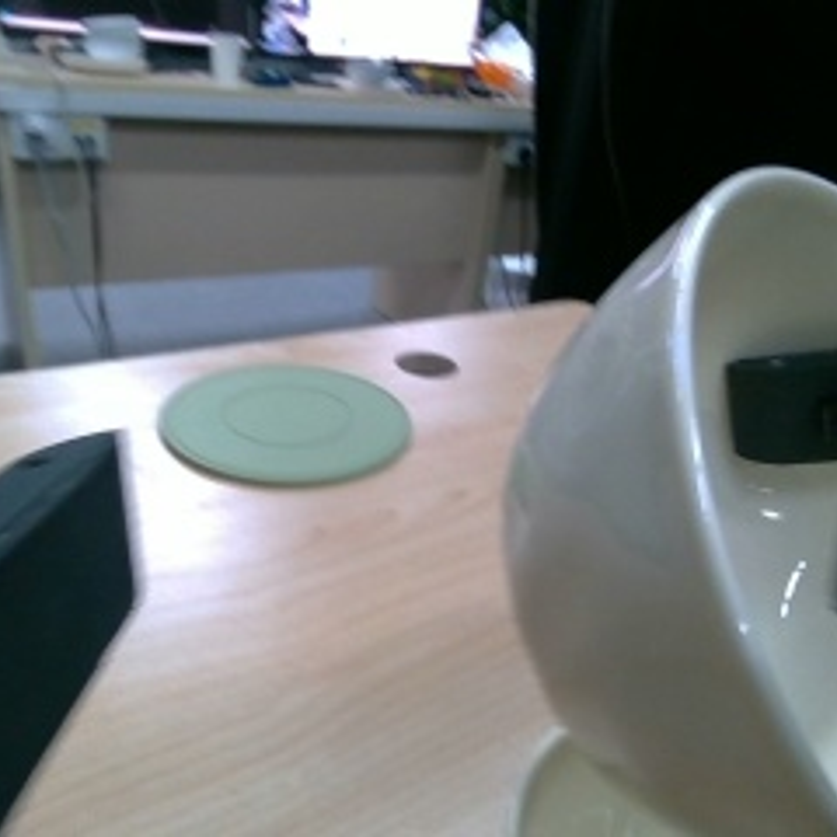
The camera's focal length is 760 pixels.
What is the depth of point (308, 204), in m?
1.729
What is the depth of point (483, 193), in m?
1.983
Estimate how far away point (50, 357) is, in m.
1.752
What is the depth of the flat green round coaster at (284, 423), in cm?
47.8
